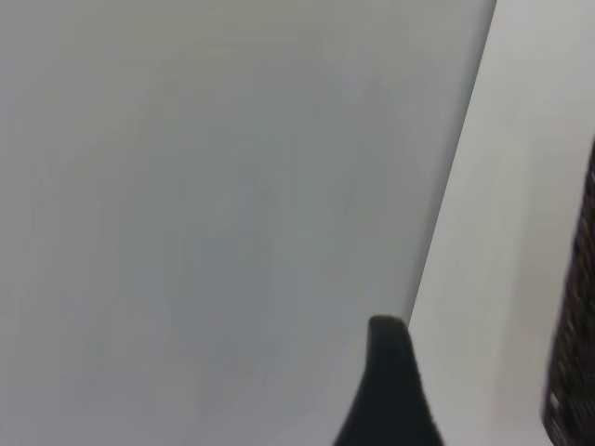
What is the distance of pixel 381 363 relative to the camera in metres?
0.10

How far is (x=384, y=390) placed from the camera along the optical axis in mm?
95

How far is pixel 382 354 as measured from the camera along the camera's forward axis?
107 mm

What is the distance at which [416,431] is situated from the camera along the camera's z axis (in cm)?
8.3
